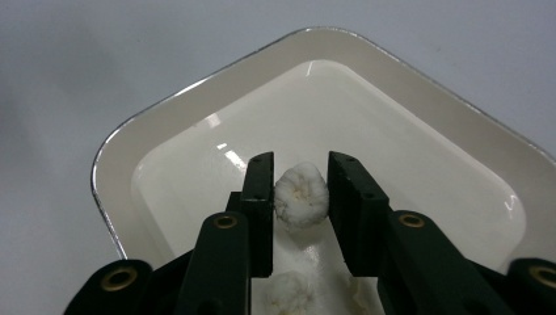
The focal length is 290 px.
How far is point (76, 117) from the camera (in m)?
0.159
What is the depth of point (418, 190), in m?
0.123
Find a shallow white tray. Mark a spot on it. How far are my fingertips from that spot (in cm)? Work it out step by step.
Where the fingertips would meet: pixel (300, 173), depth ≈ 11.2 cm
Shallow white tray: pixel (319, 95), depth ≈ 15.7 cm
Ahead = object depth - fingertip depth = 15.7 - 11.2 = 4.5 cm
Right of the fingertips ≈ 1.4 cm
Down from the fingertips ≈ -4.1 cm
Total distance = √(ahead² + right² + down²) = √(4.5² + 1.4² + (-4.1)²) = 6.2 cm
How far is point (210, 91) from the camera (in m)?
0.145
